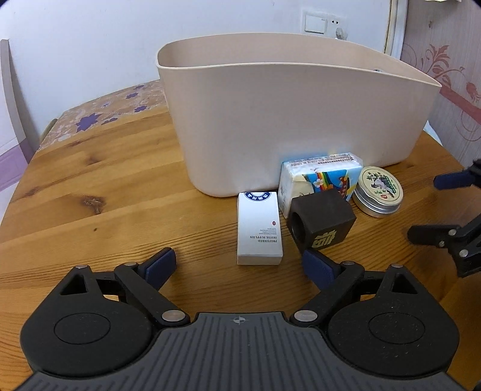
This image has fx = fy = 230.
Of the tall beige bin at column 252, row 102 and the round tin at column 378, row 194, the lower depth value goes to the tall beige bin.
The white box at column 259, row 241 has a width of 1.2 inches.
